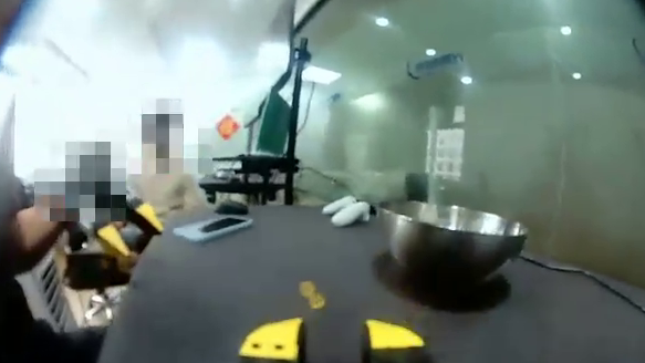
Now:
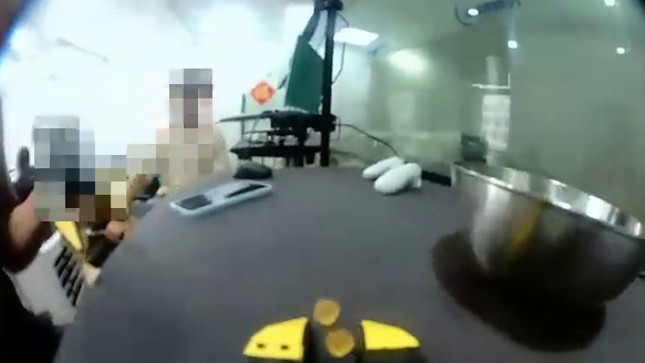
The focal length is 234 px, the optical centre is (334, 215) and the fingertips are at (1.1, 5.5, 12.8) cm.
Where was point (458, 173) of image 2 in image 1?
[380, 212]
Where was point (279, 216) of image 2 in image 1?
[259, 244]
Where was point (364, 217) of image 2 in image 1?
[325, 243]
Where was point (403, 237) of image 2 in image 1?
[352, 255]
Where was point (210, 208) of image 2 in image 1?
[205, 237]
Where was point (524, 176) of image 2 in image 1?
[433, 207]
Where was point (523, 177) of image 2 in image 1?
[432, 208]
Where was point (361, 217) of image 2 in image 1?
[322, 243]
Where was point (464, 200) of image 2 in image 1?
[385, 226]
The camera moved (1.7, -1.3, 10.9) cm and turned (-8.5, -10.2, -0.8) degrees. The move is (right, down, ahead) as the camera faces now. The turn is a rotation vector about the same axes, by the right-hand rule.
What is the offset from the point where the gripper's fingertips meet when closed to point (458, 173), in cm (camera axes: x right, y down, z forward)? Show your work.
In image 1: (380, 212)
Lens distortion: too large to triangulate
Depth ≈ 13.9 cm
Right of the camera ≈ 8.3 cm
Down from the camera ≈ -2.8 cm
From the fingertips = (right, down, depth) − fingertips = (8.3, -2.8, 13.9) − (1.1, 5.5, 12.8) = (7.2, -8.3, 1.1) cm
Would the fingertips close on that exact spot? no
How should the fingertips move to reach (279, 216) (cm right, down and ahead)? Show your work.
In image 1: (259, 244)
Lens distortion: too large to triangulate
Depth ≈ 28.7 cm
Right of the camera ≈ -6.9 cm
Down from the camera ≈ 0.1 cm
From the fingertips = (right, down, depth) − fingertips = (-6.9, 0.1, 28.7) − (1.1, 5.5, 12.8) = (-8.0, -5.4, 15.9) cm
Would the fingertips close on that exact spot? no
